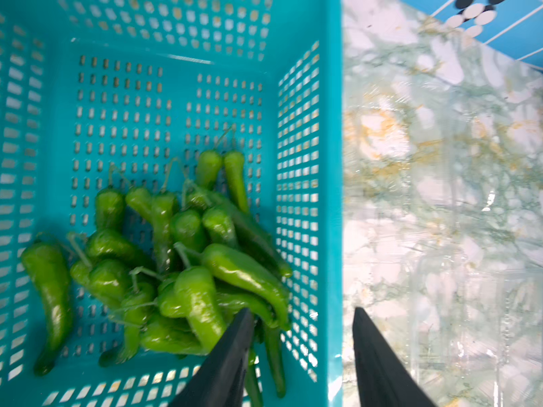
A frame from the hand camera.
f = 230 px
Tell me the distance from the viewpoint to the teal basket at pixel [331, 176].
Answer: Roughly 159 mm.
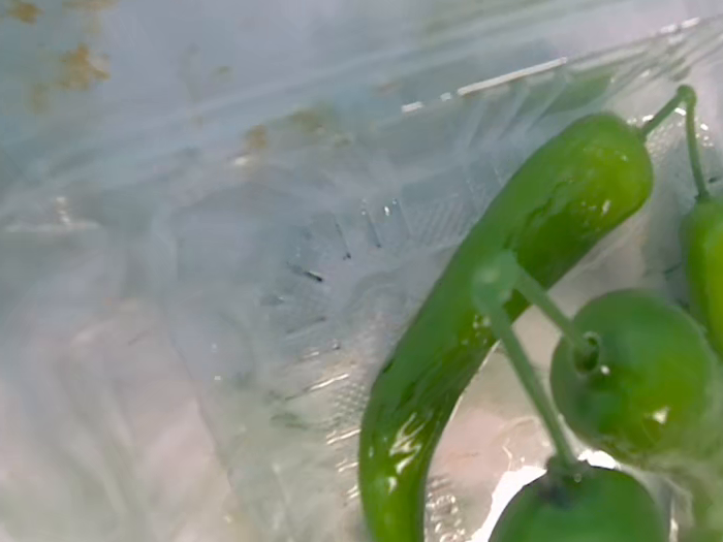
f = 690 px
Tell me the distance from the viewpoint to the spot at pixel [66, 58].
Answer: Roughly 140 mm.
